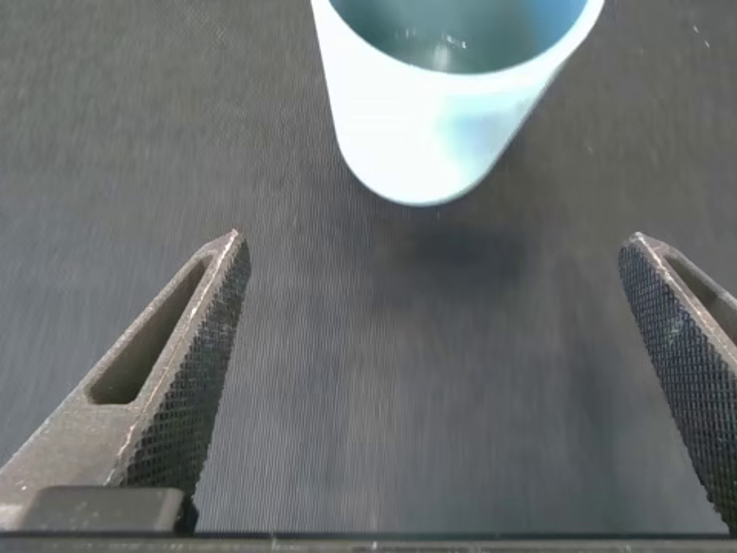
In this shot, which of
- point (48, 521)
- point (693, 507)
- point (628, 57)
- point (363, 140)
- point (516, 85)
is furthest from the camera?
point (628, 57)

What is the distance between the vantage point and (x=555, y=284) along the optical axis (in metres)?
0.197

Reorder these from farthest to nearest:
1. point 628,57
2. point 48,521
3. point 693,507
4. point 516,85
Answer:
point 628,57 → point 693,507 → point 516,85 → point 48,521

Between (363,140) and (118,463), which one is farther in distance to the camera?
(363,140)

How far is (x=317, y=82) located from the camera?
21.4 centimetres

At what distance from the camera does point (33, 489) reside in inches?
2.72

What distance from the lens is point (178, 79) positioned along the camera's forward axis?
0.214m

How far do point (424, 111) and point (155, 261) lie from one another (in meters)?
0.131

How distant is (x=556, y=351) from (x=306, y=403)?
99 mm

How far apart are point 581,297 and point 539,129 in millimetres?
74

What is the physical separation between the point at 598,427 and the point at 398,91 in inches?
5.85

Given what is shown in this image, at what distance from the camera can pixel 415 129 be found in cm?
12.9

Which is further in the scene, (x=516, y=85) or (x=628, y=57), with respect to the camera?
(x=628, y=57)

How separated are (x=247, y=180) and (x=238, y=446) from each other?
0.104m

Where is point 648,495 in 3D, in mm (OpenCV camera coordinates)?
(105, 82, 181)

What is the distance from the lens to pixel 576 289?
0.196m

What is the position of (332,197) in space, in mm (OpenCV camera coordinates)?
(-14, -32, 204)

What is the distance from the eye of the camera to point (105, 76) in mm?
215

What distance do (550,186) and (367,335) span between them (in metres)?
0.098

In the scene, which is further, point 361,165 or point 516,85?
point 361,165

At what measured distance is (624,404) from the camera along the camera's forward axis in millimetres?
188

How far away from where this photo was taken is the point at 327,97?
8.38 inches

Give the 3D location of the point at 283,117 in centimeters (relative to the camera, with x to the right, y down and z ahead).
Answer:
(-3.6, -6.7, 21.1)
